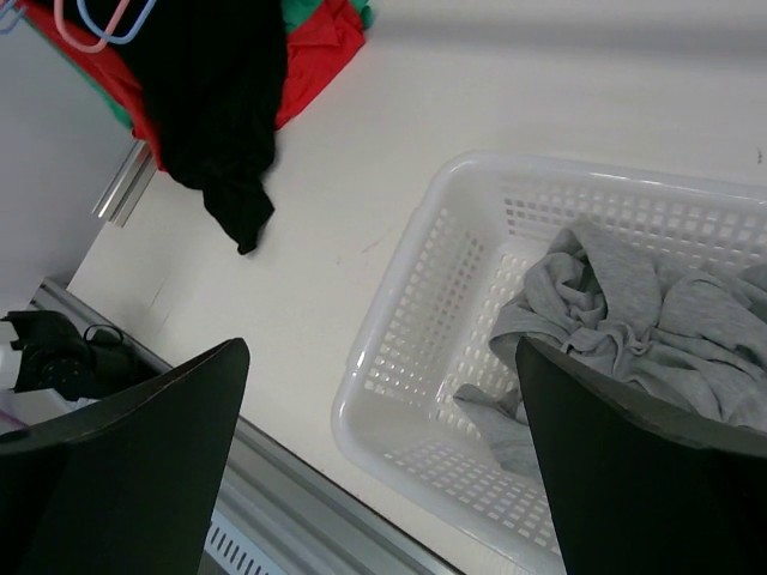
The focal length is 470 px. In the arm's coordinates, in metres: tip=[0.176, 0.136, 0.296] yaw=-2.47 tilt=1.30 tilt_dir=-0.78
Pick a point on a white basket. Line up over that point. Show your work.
White basket: pixel (408, 301)
Spot straight below the gripper: (502, 421)
Gap right in the picture: about -0.067 m
Gap up in the picture: about 0.098 m
Picture right, in the arm's axes = (cos(yaw), sin(yaw)) = (cos(-2.47), sin(-2.47)) = (-0.783, -0.622)
Picture up, in the arm's axes = (-sin(yaw), cos(yaw)) = (0.622, -0.783)
Move = gap right * picture right + gap up * picture up = -0.067 * (-0.783, -0.622) + 0.098 * (0.622, -0.783) = (0.113, -0.035) m
Target = tip + move = (0.176, 0.136) + (0.113, -0.035) = (0.289, 0.101) m
Length of the move = sqrt(0.113^2 + (-0.035)^2) = 0.118 m
Lined up to begin with (within 0.02 m)? 0.118 >= 0.02, so no
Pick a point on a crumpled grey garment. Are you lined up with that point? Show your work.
Crumpled grey garment: pixel (647, 312)
Spot straight below the gripper: (502, 421)
Gap right in the picture: about 0.103 m
Gap up in the picture: about 0.069 m
Picture right, in the arm's axes = (cos(yaw), sin(yaw)) = (cos(-2.47), sin(-2.47)) = (-0.783, -0.622)
Picture up, in the arm's axes = (-sin(yaw), cos(yaw)) = (0.622, -0.783)
Move = gap right * picture right + gap up * picture up = 0.103 * (-0.783, -0.622) + 0.069 * (0.622, -0.783) = (-0.038, -0.118) m
Target = tip + move = (0.176, 0.136) + (-0.038, -0.118) = (0.138, 0.018) m
Length of the move = sqrt((-0.038)^2 + (-0.118)^2) = 0.124 m
Lined up (within 0.02 m)? 0.124 >= 0.02, so no
